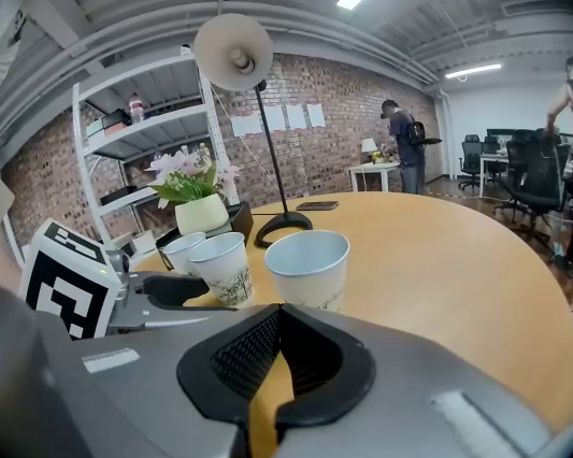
Estimate how far from the lens the surface at (229, 123) is.
1. 9.5 feet 2. 4.5 feet 3. 3.1 feet 4. 6.6 feet
-> 2.
What's the distance between the surface at (354, 169) and the surface at (281, 257)?
1. 3.8 feet 2. 7.1 feet 3. 2.0 feet
-> 2.
So how far away from us is the surface at (281, 257) in this picture?
1. 1.1 feet 2. 0.3 feet 3. 0.5 feet 4. 2.2 feet
-> 3.
Quick check: how far is the surface at (145, 147) from the surface at (229, 123)?
1. 1.0 feet 2. 2.7 feet 3. 0.6 feet 4. 1.7 feet
-> 2.
How much more distant than the surface at (315, 228) is the surface at (306, 122)?
1. 4.2 feet 2. 2.4 feet
-> 1.
Say the depth of the surface at (155, 231).
1. 1.3 feet 2. 0.7 feet 3. 2.4 feet 4. 4.4 feet
-> 4.
Range to the surface at (145, 147)?
1. 1.7 feet 2. 6.8 feet 3. 3.4 feet
-> 3.
the depth at the surface at (354, 169)?
1. 13.4 feet 2. 19.3 feet 3. 9.3 feet 4. 6.5 feet
-> 4.
